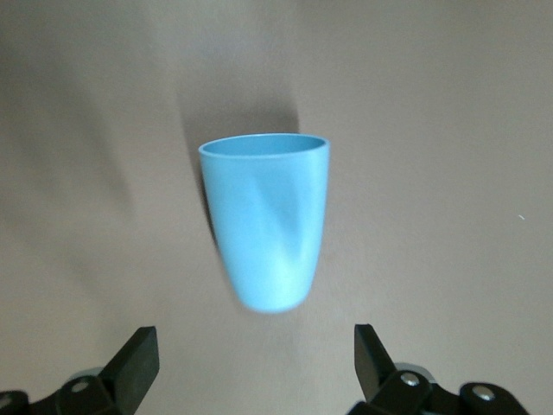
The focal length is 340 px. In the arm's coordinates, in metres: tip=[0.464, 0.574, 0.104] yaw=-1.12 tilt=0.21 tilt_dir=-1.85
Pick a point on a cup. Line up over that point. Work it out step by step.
Cup: at (265, 181)
Spot straight below the gripper: (246, 275)
Offset right in the picture ≈ 0.012 m
Offset up in the picture ≈ 0.065 m
Picture right, in the arm's axes = (cos(yaw), sin(yaw)) = (cos(-1.12), sin(-1.12)) = (0.436, -0.900)
Picture up, in the arm's axes = (-sin(yaw), cos(yaw)) = (0.900, 0.436)
Move = offset right × picture right + offset up × picture up = 0.012 × (0.436, -0.900) + 0.065 × (0.900, 0.436) = (0.064, 0.018) m
Target = tip + move = (0.464, 0.574) + (0.064, 0.018) = (0.528, 0.592) m
Distance to move = √(0.064² + 0.018²) = 0.066 m
Lined up to begin with (within 0.02 m)? 0.066 ≥ 0.02, so no
